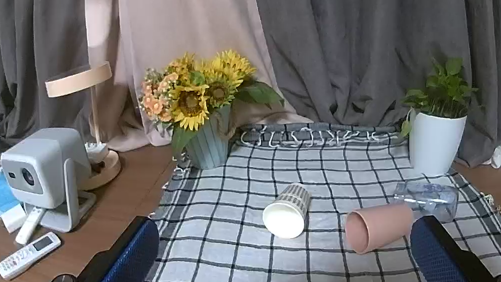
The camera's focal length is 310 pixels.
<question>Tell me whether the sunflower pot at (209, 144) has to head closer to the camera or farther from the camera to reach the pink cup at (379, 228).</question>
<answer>Closer</answer>
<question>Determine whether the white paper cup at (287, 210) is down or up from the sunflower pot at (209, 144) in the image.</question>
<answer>Down</answer>
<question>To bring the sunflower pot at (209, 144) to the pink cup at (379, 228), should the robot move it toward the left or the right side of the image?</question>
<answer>Right</answer>
